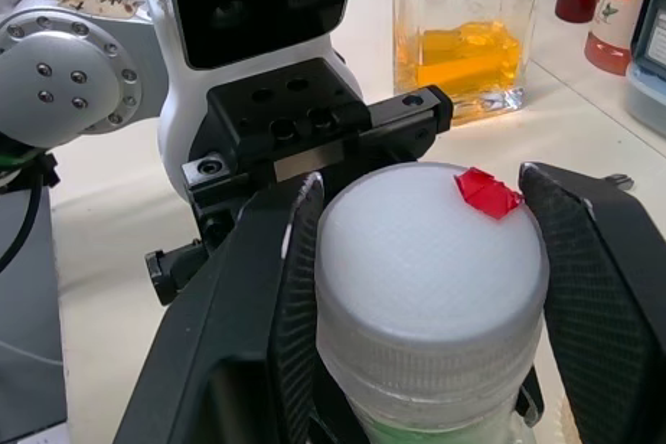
Prompt: I want to know how far the white cap at x=431, y=287 is from the camera. Give it in inches. Round it.
Response: 3

Prompt: Across, is the white cap at x=431, y=287 bigger than 2 inches? Reply YES or NO.
Response: NO

